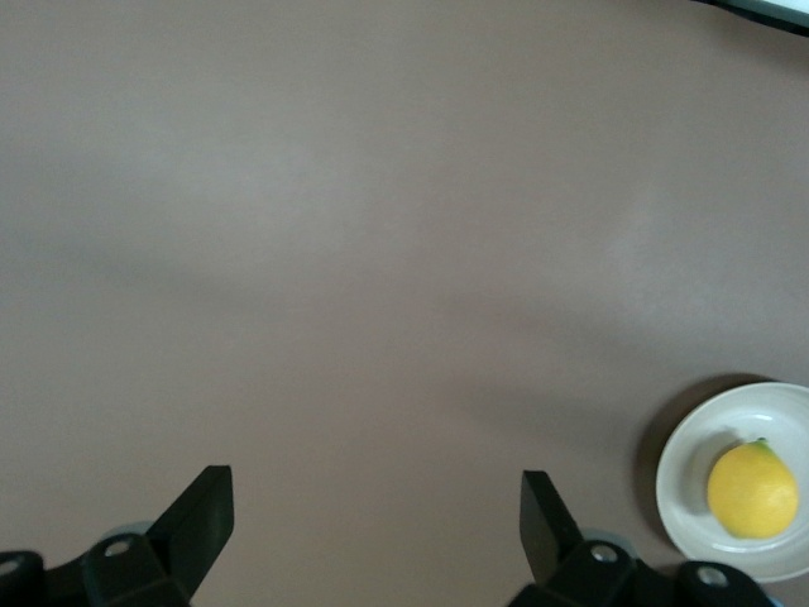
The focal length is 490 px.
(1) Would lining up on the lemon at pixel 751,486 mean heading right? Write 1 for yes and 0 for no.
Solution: 1
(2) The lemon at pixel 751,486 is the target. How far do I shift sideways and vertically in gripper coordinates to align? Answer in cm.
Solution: Move 30.5 cm to the right and 11.2 cm down.
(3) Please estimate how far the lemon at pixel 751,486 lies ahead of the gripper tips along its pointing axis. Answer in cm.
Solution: About 24.6 cm, forward only.
